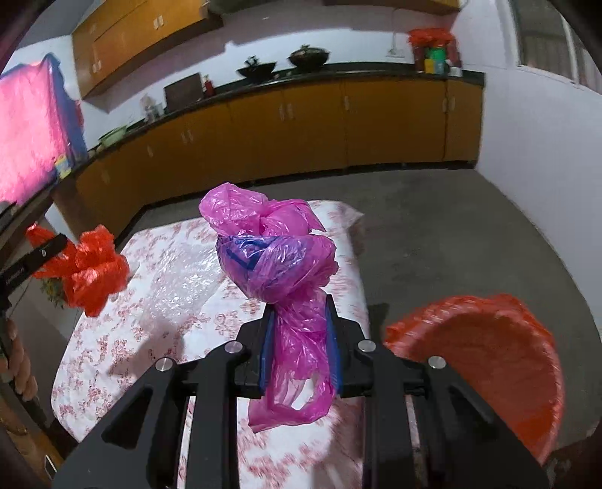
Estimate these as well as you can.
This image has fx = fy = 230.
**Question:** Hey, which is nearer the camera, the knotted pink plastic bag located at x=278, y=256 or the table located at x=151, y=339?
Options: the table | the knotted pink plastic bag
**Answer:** the knotted pink plastic bag

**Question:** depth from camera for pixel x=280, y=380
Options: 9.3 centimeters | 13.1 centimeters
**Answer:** 9.3 centimeters

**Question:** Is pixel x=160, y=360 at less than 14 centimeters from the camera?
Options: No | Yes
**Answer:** Yes

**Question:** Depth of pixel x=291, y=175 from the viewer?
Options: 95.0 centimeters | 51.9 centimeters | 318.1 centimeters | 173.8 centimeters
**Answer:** 173.8 centimeters

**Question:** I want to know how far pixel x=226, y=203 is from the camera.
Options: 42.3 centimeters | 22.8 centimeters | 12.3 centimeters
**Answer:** 12.3 centimeters

